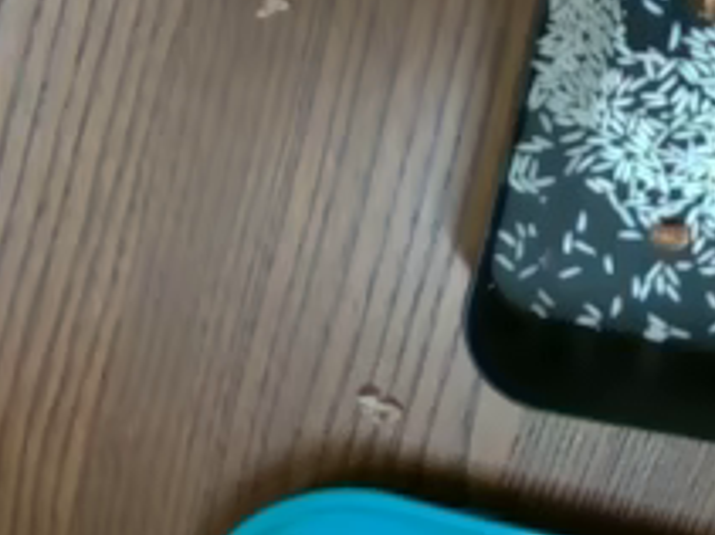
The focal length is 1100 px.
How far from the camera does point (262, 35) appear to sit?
0.293 meters

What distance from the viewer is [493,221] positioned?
0.982ft

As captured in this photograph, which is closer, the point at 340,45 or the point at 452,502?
the point at 340,45

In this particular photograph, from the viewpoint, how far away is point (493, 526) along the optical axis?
1.053 ft

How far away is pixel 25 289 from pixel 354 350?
96 mm

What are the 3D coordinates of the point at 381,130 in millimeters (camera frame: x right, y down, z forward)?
(7, -38, 299)

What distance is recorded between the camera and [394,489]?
334 mm

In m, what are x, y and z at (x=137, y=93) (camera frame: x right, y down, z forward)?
(-0.060, -0.048, 0.300)

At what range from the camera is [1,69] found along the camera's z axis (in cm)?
30.0

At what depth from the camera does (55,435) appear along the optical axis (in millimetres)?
334

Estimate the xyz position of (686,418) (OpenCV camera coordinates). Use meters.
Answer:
(0.088, 0.040, 0.295)

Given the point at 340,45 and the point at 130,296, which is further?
the point at 130,296

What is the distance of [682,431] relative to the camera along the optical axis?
0.288m

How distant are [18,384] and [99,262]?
0.046 meters

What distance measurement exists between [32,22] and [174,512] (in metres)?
0.150

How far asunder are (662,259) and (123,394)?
0.160m

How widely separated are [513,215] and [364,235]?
4.2cm

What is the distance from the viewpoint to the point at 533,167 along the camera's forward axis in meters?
0.297

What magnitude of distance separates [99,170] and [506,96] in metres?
0.114

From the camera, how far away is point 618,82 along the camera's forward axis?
288 mm
